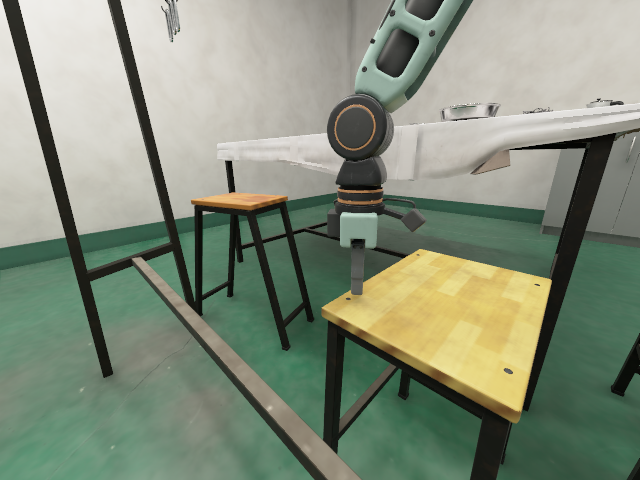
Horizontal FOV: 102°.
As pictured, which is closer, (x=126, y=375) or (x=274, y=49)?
(x=126, y=375)

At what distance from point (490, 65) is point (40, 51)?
3531 mm

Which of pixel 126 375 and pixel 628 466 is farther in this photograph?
pixel 126 375

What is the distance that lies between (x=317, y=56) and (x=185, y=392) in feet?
11.641

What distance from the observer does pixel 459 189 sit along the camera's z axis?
2932mm

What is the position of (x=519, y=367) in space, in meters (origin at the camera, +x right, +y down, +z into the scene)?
(0.207, 0.132, 0.267)

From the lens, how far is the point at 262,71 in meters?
2.629

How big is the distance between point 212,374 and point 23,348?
765 mm

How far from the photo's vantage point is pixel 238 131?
2.577m

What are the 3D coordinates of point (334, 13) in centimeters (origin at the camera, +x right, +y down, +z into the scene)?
(17.7, -276.5, 313.6)

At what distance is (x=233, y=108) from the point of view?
8.183ft

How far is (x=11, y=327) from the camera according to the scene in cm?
107.3

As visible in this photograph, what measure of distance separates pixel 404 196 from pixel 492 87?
139.6 cm

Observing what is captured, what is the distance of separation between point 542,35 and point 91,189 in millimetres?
3852

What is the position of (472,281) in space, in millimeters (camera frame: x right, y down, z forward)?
(266, 72, 448)

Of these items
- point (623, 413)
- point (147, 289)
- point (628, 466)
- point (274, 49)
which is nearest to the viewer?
point (628, 466)

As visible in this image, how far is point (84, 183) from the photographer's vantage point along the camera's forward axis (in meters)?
1.843

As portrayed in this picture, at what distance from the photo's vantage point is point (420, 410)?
699mm

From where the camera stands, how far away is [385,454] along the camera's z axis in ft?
1.959

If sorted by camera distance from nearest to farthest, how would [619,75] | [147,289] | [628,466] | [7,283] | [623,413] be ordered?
[628,466]
[623,413]
[147,289]
[7,283]
[619,75]

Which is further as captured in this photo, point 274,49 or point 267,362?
point 274,49

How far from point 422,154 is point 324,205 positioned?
293.7 cm

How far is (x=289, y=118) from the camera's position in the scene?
2.980m
